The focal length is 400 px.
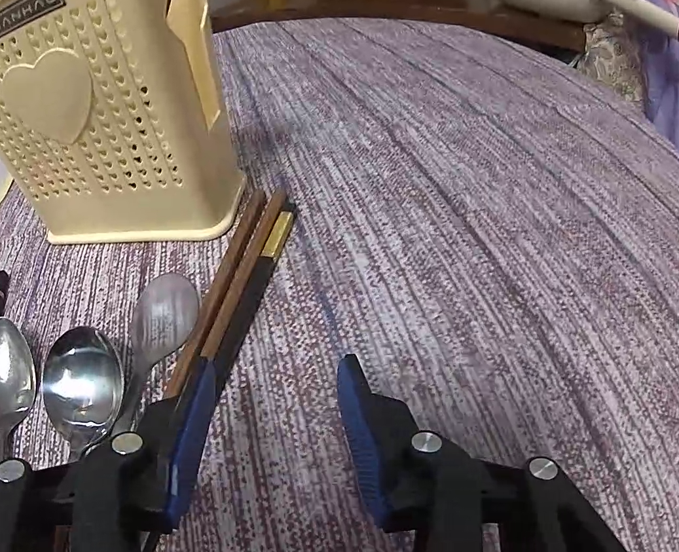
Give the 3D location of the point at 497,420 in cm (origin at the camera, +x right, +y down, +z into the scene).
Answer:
(5.9, 5.2, 13.2)

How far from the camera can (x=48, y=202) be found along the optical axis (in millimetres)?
189

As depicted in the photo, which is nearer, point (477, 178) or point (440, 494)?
point (440, 494)

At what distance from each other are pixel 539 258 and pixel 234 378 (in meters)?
0.152

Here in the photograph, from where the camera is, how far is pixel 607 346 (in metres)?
0.147

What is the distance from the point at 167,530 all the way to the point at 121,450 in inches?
0.76

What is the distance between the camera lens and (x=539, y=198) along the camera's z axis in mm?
213

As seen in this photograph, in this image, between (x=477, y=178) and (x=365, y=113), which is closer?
(x=477, y=178)

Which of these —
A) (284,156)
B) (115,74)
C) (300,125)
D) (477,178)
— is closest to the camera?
(115,74)

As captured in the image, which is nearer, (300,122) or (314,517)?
(314,517)

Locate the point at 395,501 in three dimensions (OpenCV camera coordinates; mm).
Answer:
(12, 43, 69)

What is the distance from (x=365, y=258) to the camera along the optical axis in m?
0.190

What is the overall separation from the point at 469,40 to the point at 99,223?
0.461 meters

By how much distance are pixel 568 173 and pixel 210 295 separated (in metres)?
0.230

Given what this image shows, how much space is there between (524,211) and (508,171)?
0.125 ft

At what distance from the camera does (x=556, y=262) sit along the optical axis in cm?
18.0

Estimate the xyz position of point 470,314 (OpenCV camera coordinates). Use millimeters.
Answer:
(56, 16, 164)

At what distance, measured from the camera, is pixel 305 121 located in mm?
287

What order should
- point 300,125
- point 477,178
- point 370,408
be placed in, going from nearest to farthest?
point 370,408, point 477,178, point 300,125

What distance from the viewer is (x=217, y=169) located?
192mm

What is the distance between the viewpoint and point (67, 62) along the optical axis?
12.3cm

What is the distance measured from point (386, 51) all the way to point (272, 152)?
0.774 ft

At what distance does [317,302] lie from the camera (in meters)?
0.173
